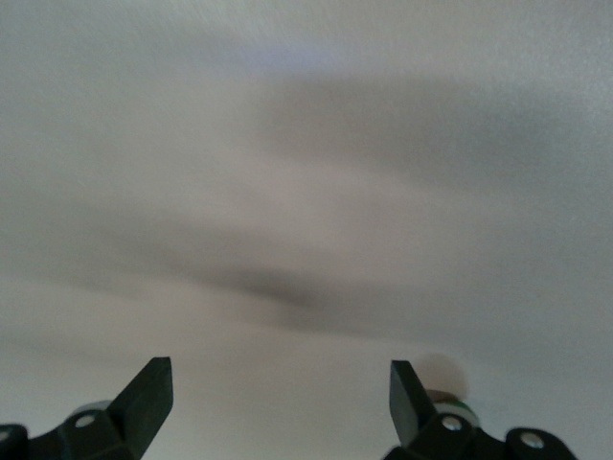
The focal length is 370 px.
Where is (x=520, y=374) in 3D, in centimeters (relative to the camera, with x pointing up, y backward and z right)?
(-8.6, -22.2, 12.8)

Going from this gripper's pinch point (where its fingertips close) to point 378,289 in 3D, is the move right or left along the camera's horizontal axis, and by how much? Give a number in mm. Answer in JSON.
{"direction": "right", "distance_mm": 49}

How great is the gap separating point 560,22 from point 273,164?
0.129 meters

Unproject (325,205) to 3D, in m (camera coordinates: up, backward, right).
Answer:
(0.013, -0.182, 0.008)

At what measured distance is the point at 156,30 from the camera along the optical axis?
15.2cm

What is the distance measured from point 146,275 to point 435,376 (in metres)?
0.182

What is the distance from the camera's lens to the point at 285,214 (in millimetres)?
185

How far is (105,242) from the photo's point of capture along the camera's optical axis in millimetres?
199

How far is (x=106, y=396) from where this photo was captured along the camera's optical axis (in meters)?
0.252

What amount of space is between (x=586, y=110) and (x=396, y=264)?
107 mm

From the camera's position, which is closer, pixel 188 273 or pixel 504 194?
pixel 504 194

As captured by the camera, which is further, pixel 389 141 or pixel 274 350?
pixel 274 350

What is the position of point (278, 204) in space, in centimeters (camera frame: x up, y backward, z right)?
(1.3, -18.3, -1.5)

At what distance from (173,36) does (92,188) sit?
86mm

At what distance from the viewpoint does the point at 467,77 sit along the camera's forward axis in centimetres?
15.3

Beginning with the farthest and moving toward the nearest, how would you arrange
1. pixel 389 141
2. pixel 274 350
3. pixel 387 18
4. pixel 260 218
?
pixel 274 350
pixel 260 218
pixel 389 141
pixel 387 18

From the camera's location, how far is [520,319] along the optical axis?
205mm

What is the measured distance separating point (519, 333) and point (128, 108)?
9.26 inches

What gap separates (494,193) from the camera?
0.175m

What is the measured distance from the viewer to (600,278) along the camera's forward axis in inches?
7.52

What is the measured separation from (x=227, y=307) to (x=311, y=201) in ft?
0.268

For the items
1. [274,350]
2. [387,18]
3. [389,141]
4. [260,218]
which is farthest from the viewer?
[274,350]

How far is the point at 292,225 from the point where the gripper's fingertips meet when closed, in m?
0.067

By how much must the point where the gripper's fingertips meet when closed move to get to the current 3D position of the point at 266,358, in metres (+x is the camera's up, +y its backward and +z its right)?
(-0.019, -0.065, -0.015)

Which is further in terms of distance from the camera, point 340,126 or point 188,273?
point 188,273

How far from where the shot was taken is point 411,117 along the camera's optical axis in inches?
6.37

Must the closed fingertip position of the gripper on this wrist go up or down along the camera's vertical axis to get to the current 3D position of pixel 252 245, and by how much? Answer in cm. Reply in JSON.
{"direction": "up", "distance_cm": 5.2}
